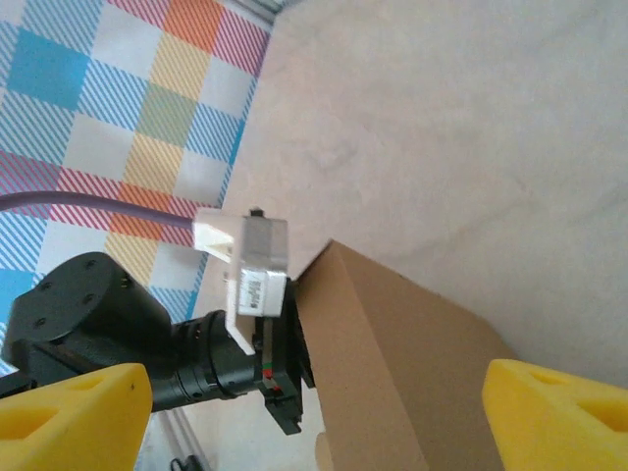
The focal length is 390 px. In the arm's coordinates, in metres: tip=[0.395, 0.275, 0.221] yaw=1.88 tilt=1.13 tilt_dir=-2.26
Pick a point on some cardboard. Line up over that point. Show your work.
Cardboard: pixel (399, 355)
Where the gripper would land: (594, 390)
Gap right in the picture ≈ -0.022 m
Gap up in the picture ≈ 0.012 m
Picture right, in the arm's axes = (cos(yaw), sin(yaw)) = (cos(1.88), sin(1.88)) = (-0.304, 0.953)
Picture up, in the arm's axes = (-sin(yaw), cos(yaw)) = (-0.953, -0.304)
Move = gap right × picture right + gap up × picture up = -0.022 × (-0.304, 0.953) + 0.012 × (-0.953, -0.304) = (-0.005, -0.025) m
Target = tip + move = (0.395, 0.275) + (-0.005, -0.025) = (0.390, 0.250) m
Length of the move = √((-0.005)² + (-0.025)²) = 0.025 m
Already lined up (within 0.02 m)? 0.025 ≥ 0.02, so no
